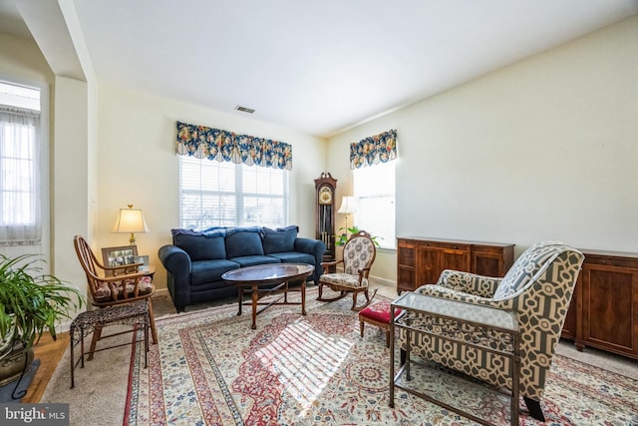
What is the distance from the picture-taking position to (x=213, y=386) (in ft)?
5.59

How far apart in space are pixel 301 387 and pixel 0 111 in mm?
3604

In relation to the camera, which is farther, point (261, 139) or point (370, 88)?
point (261, 139)

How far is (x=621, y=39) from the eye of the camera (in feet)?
7.34

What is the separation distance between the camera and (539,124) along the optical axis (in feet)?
8.82

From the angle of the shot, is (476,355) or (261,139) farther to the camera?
(261,139)

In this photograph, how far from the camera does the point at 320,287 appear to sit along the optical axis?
10.8ft

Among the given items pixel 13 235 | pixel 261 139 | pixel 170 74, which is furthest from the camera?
pixel 261 139

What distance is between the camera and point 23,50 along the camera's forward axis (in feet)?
8.14

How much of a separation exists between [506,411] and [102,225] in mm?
4508

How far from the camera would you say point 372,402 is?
155 cm

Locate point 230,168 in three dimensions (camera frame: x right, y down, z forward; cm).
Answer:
(-153, -78, 443)

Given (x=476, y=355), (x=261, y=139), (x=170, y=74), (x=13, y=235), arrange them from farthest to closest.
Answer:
1. (x=261, y=139)
2. (x=170, y=74)
3. (x=13, y=235)
4. (x=476, y=355)

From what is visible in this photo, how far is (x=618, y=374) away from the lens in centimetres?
183

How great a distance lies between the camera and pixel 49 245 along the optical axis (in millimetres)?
2592

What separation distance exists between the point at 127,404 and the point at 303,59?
127 inches

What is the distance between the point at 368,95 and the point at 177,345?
3.69m

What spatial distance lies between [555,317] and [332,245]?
3.79 m

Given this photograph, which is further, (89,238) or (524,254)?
(89,238)

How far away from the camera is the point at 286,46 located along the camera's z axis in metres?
2.55

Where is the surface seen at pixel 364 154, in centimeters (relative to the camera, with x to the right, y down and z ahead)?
(80, -104, 452)

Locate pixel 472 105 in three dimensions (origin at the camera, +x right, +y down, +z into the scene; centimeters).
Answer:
(194, -136, 322)

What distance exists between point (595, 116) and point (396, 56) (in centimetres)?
194
